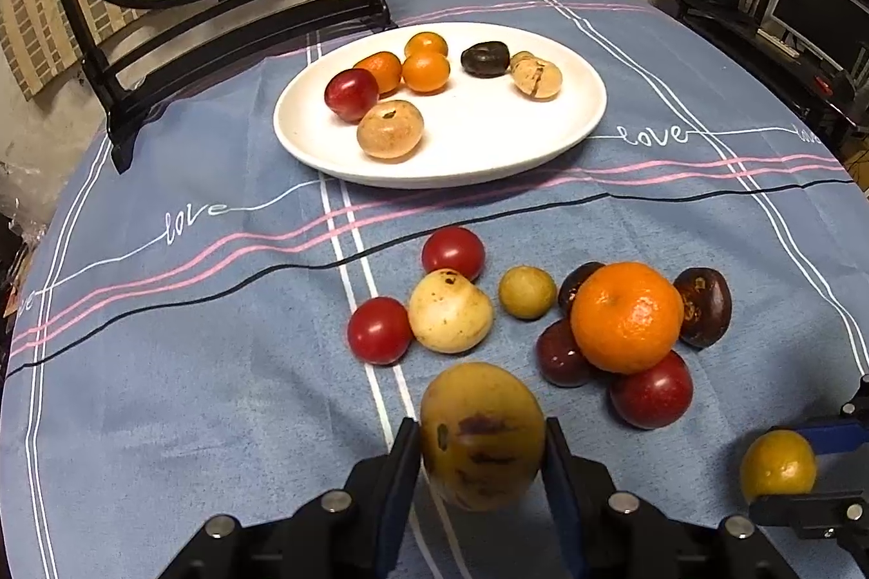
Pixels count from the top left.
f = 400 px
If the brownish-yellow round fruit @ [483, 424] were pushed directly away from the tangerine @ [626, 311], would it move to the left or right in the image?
left
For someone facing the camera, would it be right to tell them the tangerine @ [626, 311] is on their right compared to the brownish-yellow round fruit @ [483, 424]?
no
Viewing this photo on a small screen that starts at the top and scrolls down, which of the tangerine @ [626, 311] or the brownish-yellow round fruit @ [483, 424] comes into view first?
the tangerine
